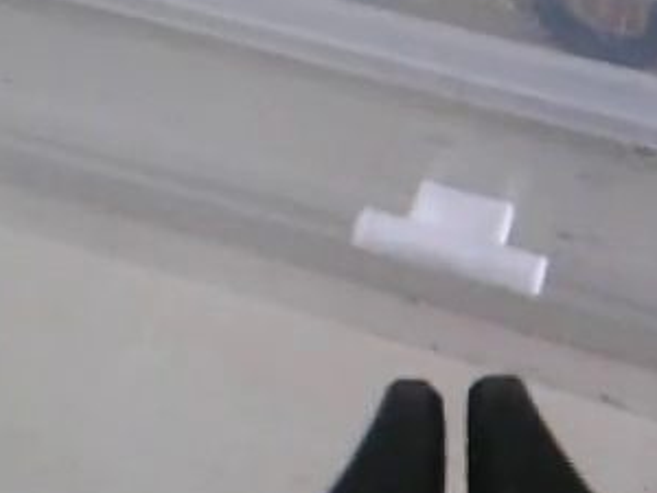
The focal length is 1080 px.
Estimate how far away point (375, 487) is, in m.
0.092
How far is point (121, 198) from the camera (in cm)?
20.8
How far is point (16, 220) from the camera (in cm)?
20.6
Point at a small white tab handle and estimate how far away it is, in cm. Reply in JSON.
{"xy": [456, 231], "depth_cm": 16.1}
